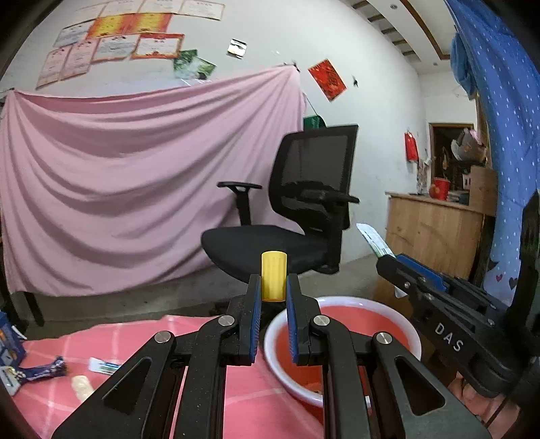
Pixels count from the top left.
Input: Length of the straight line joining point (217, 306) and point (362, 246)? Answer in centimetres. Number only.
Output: 151
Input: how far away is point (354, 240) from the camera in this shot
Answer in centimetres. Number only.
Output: 182
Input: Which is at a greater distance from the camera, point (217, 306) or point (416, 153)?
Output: point (416, 153)
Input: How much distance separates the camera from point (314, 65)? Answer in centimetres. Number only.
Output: 121
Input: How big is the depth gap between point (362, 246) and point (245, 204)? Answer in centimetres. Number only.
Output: 92
